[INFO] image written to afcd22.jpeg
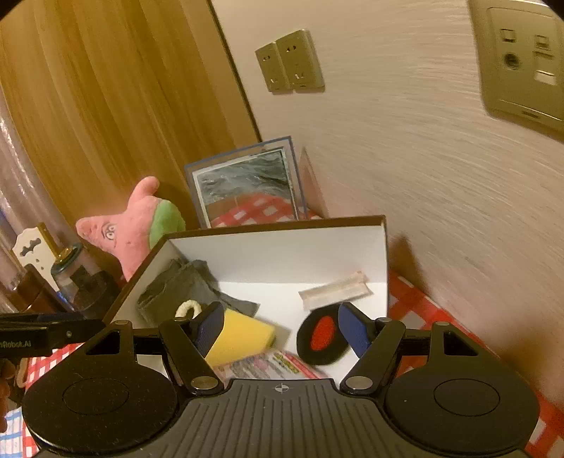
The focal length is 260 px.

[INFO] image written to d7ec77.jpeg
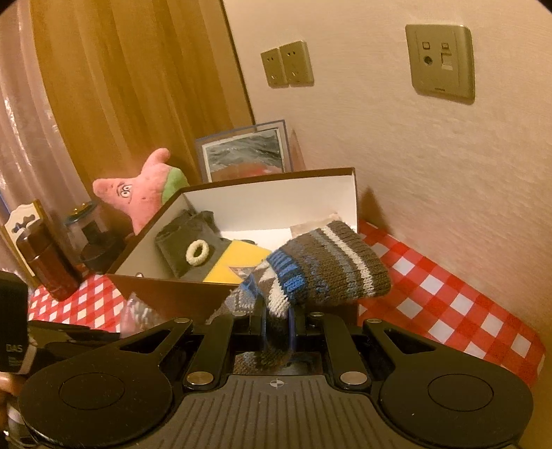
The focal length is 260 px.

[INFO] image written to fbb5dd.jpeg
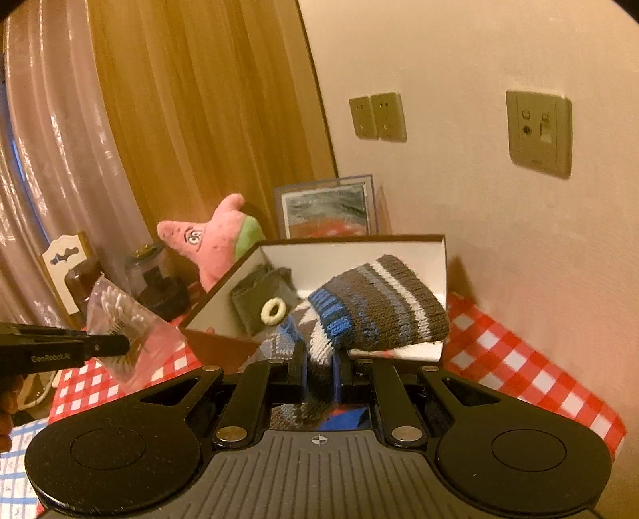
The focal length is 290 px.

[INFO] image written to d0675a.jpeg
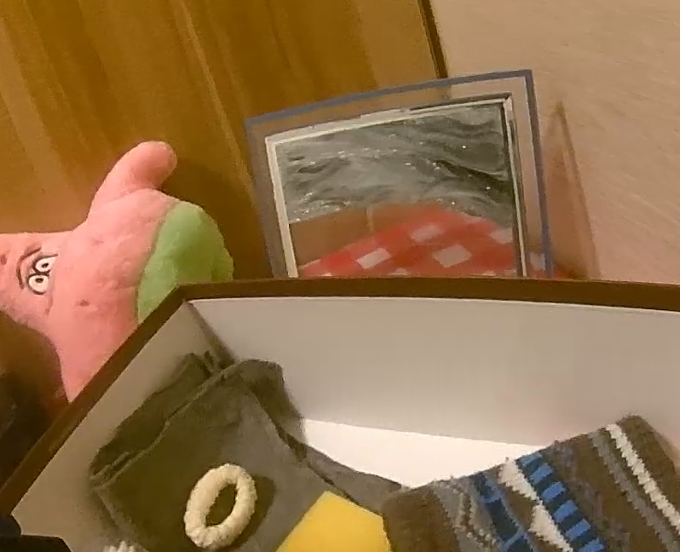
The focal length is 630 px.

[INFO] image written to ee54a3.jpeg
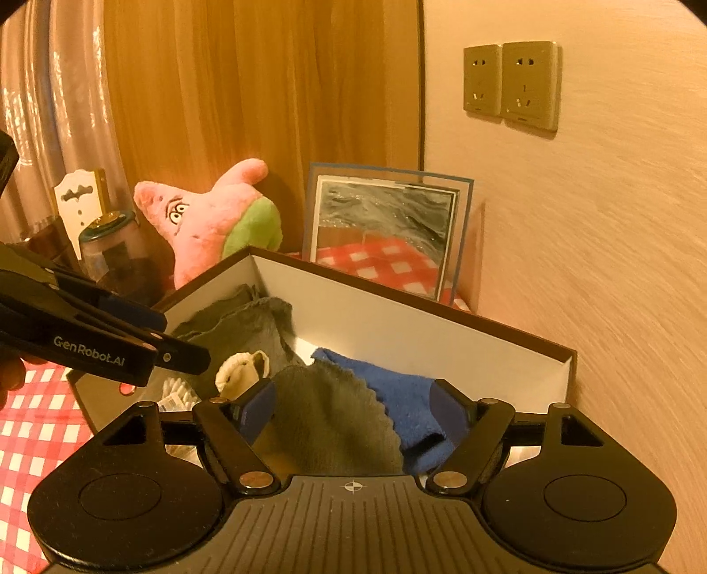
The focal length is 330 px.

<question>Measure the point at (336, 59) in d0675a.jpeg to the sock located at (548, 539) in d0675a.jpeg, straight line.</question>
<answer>447 mm.</answer>
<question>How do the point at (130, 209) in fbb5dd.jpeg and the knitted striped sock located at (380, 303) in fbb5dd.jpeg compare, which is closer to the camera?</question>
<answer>The knitted striped sock located at (380, 303) in fbb5dd.jpeg.</answer>
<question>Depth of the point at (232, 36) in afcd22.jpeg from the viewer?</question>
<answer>409 mm.</answer>
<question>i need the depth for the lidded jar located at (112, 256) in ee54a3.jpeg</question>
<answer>386 mm.</answer>
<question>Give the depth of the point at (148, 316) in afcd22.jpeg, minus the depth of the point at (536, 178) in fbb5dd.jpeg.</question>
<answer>74 mm.</answer>
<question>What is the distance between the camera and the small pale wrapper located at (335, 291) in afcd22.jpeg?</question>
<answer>335 mm.</answer>
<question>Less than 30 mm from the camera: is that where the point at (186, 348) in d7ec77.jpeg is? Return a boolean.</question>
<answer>False</answer>
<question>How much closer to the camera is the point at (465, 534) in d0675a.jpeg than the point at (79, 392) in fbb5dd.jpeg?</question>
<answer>180 mm.</answer>
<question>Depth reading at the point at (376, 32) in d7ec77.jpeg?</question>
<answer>257 mm.</answer>
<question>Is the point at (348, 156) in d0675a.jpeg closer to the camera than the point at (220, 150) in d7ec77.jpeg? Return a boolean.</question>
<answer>True</answer>
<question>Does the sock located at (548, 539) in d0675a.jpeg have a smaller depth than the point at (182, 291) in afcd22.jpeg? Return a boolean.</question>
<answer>True</answer>
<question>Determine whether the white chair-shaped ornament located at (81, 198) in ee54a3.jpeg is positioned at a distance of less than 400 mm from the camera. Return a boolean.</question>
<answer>False</answer>
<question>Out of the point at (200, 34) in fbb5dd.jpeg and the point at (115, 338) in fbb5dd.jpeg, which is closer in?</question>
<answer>The point at (115, 338) in fbb5dd.jpeg.</answer>
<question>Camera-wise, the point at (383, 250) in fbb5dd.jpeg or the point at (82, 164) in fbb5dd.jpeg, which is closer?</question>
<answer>The point at (383, 250) in fbb5dd.jpeg.</answer>
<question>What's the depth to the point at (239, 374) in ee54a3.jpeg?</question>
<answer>312 mm.</answer>
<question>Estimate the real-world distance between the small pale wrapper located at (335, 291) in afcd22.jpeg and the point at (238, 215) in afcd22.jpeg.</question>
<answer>265 mm.</answer>
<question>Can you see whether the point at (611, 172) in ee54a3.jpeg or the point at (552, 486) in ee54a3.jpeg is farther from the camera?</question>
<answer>The point at (611, 172) in ee54a3.jpeg.</answer>
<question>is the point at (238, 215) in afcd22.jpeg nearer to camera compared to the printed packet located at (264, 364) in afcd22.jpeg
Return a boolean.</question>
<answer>False</answer>
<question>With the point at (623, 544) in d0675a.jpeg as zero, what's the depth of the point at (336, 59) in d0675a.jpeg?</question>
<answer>320 mm.</answer>
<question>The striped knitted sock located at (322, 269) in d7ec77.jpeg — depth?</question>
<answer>125 mm.</answer>
